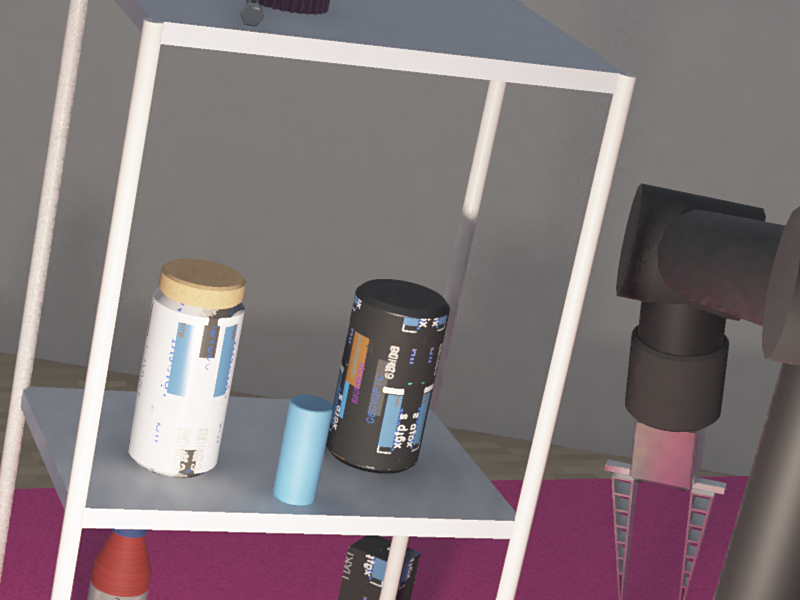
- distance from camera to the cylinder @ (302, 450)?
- 1.5 metres
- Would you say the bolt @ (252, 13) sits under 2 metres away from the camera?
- yes
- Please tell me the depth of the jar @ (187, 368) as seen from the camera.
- 1.4 metres
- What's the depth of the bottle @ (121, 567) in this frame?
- 1.8 metres
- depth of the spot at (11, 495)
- 1.6 metres
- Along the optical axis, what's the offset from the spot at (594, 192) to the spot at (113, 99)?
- 2.6 metres
